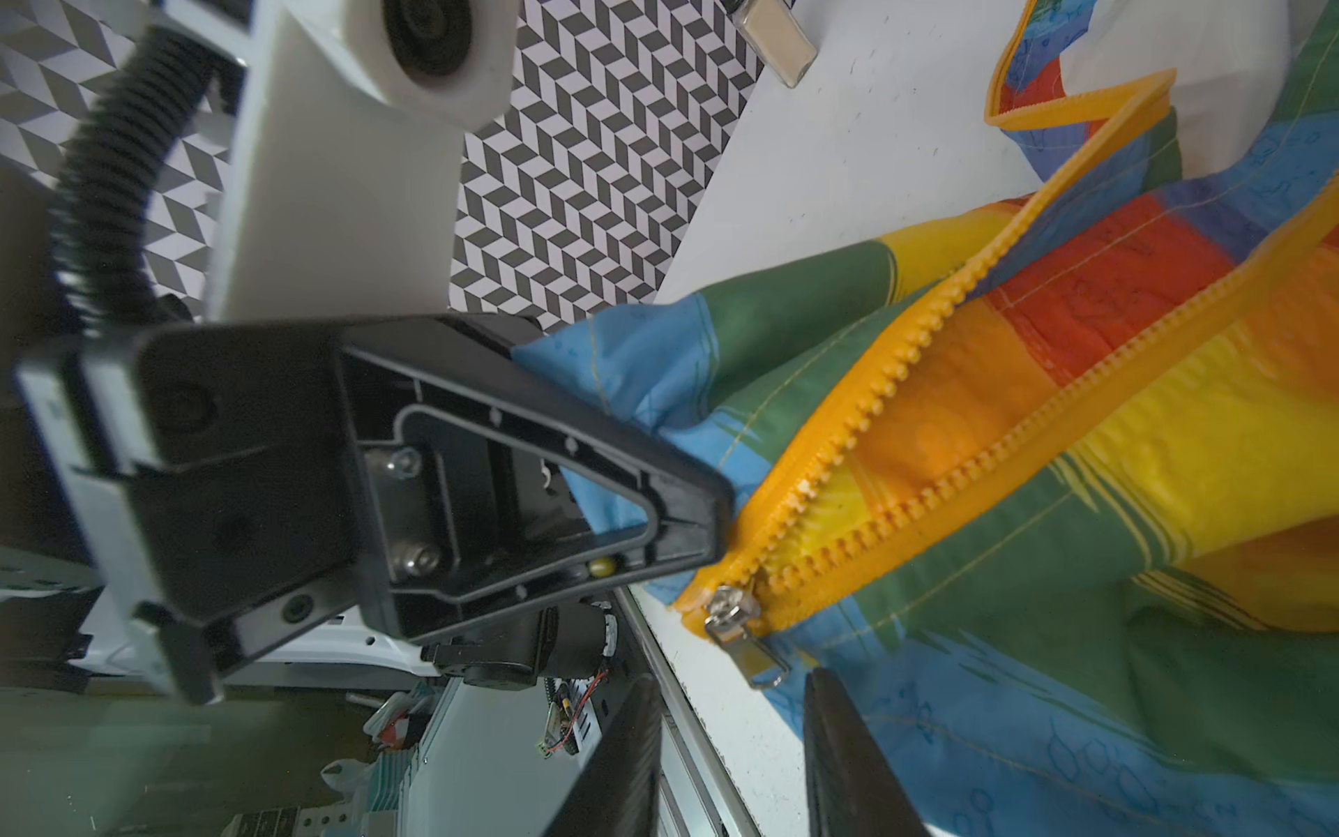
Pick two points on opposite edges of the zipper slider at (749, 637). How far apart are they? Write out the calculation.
Actual span ~ 2.2 cm
Edge pixels: (713, 594), (783, 679)
Apparent span = sqrt((783 - 713)**2 + (679 - 594)**2) = 110 px
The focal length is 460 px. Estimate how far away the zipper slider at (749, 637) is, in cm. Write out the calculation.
Depth = focal length * actual span / apparent span = 460 * 2.2 / 110 = 9.2 cm
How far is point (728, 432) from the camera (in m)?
0.09
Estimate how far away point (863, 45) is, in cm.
48.8
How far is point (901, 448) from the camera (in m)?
0.09
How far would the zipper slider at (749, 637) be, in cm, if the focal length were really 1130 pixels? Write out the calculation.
Depth = focal length * actual span / apparent span = 1130 * 2.2 / 110 = 22.6 cm
